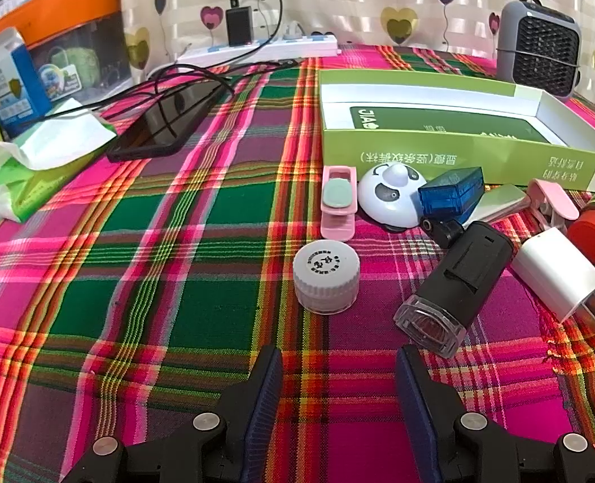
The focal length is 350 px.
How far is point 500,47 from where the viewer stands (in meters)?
0.330

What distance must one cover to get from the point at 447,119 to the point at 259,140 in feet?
0.539

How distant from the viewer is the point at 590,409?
89 millimetres

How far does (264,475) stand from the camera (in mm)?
94

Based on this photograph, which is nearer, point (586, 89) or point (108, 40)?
point (108, 40)

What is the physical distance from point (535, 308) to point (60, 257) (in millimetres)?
265

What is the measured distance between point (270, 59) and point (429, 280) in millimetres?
477

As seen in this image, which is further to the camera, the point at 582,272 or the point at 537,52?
the point at 537,52

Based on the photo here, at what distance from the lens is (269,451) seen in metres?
0.101

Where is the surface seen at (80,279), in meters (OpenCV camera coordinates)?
(-0.124, 0.019, 0.169)

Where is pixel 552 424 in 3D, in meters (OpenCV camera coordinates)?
(0.093, 0.067, 0.090)

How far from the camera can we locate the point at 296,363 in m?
0.125

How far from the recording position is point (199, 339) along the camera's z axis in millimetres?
136

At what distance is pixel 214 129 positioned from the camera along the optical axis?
291 mm

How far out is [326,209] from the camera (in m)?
0.159

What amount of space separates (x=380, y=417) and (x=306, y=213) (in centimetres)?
11.6

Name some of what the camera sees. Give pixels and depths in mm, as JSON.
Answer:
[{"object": "white plug adapter", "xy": [559, 272], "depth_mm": 120}, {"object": "power strip", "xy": [267, 53], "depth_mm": 481}, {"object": "white screw cap", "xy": [326, 276], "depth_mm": 132}, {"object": "pink clip", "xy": [338, 202], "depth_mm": 160}, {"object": "panda-faced round gadget", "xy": [390, 194], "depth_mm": 171}]

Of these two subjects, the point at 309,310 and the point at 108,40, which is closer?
the point at 309,310
